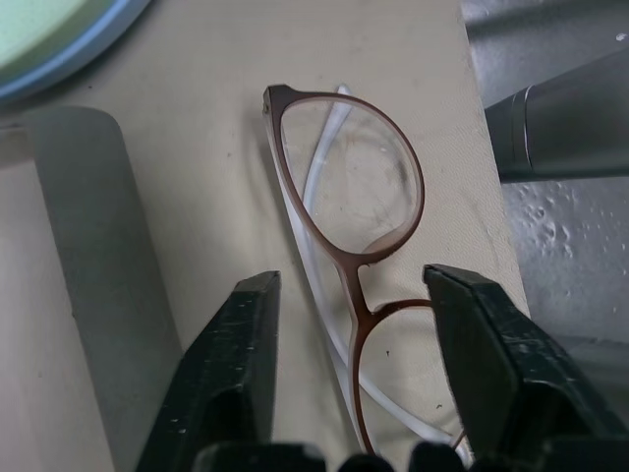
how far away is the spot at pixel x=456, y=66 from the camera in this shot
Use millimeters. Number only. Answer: 134
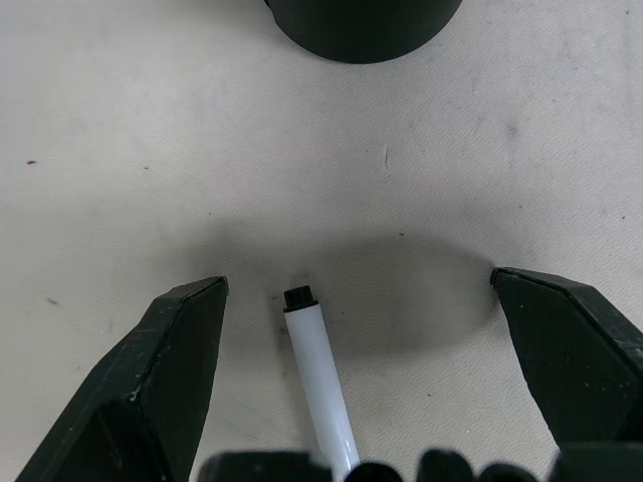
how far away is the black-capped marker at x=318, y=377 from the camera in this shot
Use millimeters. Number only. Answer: 106
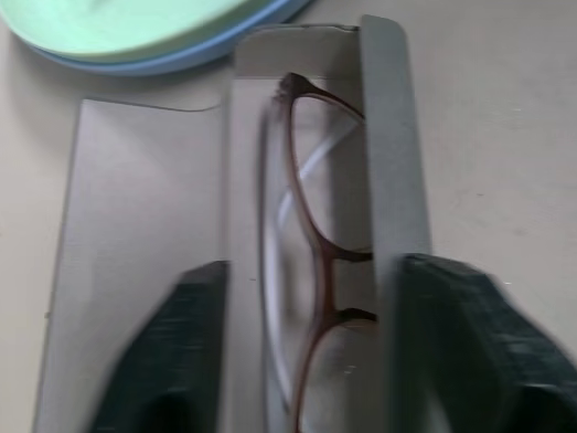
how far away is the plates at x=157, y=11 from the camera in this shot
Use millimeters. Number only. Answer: 179
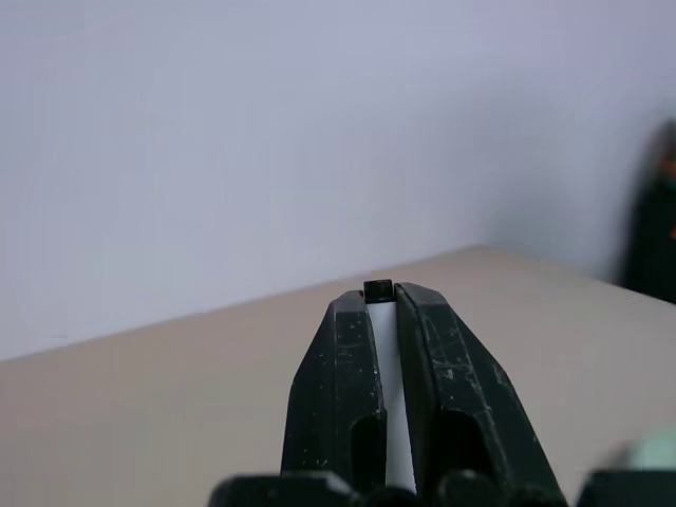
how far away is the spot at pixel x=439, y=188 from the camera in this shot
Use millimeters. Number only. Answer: 869
